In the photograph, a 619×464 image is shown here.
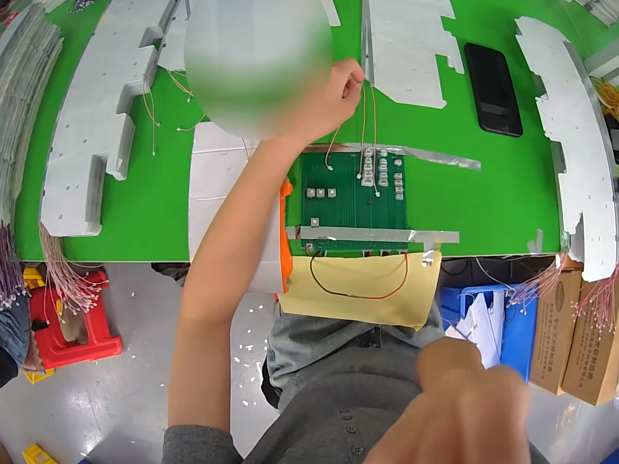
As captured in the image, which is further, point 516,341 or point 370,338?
point 516,341

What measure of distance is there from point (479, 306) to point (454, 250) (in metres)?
0.76

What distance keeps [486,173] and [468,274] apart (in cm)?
82.4

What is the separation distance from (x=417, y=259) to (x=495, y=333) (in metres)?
0.97

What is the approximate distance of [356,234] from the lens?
316 mm

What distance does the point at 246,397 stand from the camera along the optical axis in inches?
39.58

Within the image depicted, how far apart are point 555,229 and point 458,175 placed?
0.18m

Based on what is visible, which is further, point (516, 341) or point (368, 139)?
point (516, 341)

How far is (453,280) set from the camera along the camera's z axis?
1008mm

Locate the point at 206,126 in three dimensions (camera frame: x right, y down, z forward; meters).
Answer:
(-0.128, -0.127, 0.321)

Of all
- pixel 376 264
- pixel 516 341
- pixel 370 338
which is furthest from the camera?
pixel 516 341

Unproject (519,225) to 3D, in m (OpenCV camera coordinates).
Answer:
(0.283, -0.013, 0.321)

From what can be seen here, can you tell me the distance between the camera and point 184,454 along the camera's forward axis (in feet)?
0.55

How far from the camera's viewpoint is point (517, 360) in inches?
34.09

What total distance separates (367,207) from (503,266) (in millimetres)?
1058

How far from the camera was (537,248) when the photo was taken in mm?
316

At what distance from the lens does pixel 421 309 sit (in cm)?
35.1

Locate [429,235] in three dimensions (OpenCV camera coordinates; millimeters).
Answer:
(138, 4, 318)

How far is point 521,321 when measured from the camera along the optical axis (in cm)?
86.2

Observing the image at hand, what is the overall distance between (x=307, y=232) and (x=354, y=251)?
55 mm

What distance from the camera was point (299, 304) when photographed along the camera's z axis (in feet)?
1.20

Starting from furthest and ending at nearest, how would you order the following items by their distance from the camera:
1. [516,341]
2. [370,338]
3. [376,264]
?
[516,341], [370,338], [376,264]
